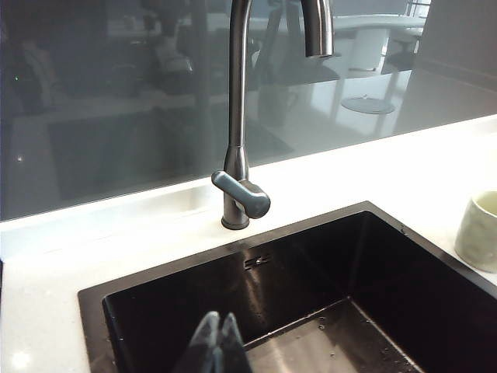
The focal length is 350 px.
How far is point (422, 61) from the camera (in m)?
0.759
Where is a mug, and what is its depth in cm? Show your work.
Location: (477, 236)
Edge pixels: (476, 195), (476, 266)
Span in the image = 266 - 195 = 71 px
True span ~ 10.5 cm
Distance from the camera = focal length * true span / span in the image = 350 * 10.5 / 71 = 51.8 cm
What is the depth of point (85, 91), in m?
0.467
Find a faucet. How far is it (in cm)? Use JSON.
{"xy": [245, 201], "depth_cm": 48.4}
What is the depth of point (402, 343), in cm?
58.3
